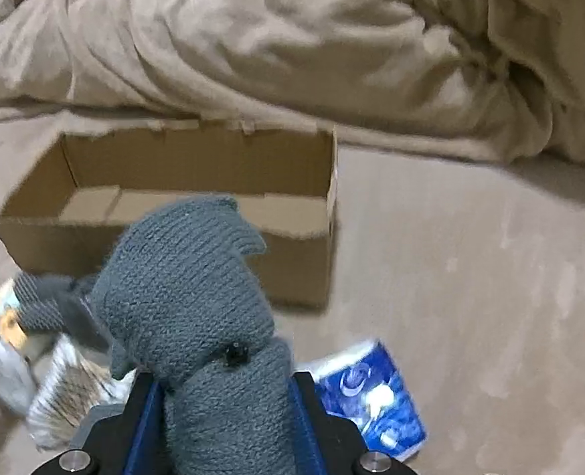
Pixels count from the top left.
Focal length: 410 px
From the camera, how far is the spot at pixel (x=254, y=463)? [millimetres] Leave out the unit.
98
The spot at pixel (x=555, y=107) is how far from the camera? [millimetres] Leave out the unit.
388
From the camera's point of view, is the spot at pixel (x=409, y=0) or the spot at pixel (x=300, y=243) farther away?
spot at pixel (x=409, y=0)
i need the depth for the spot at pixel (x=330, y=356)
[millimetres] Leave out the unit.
234
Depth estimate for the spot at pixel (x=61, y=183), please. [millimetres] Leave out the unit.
341
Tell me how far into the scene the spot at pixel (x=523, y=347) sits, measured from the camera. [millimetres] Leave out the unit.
250
